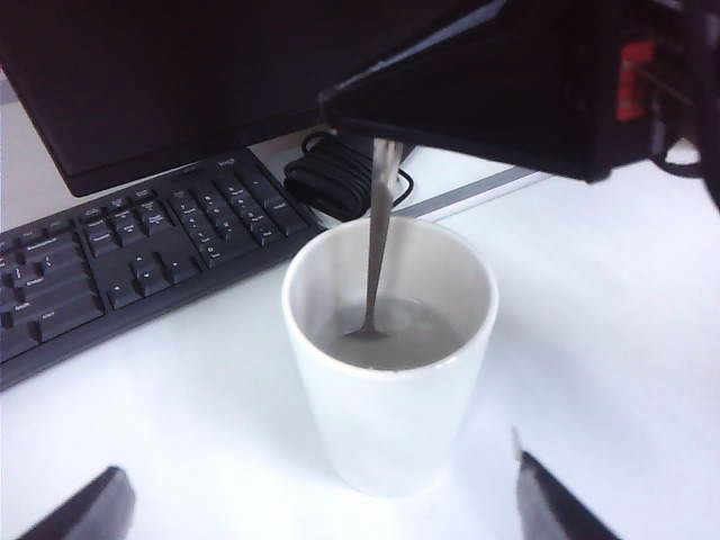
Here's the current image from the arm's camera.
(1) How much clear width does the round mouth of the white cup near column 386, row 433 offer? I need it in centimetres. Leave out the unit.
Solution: 8
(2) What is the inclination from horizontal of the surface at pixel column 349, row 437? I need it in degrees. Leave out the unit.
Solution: 87
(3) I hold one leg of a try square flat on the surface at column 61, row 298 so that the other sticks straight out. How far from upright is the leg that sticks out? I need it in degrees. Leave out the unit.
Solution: 3
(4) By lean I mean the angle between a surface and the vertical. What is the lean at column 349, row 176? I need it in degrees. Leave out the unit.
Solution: 77
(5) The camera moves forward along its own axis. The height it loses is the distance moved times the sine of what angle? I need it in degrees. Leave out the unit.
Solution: 46
